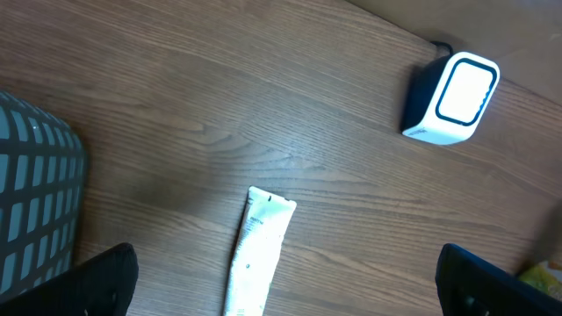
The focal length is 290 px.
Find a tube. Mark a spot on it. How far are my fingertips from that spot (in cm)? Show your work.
Where the fingertips would meet: at (280, 260), depth: about 9.5 cm
Tube: at (268, 211), depth: about 39.1 cm
Ahead = object depth - fingertip depth = 39.1 - 9.5 = 29.6 cm
Right of the fingertips: about -1.9 cm
Down from the fingertips: about 3.9 cm
Total distance = sqrt(ahead^2 + right^2 + down^2) = sqrt(29.6^2 + (-1.9)^2 + 3.9^2) = 29.9 cm
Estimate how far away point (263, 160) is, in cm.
40.6
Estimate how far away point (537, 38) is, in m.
0.397
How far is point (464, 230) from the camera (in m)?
0.487
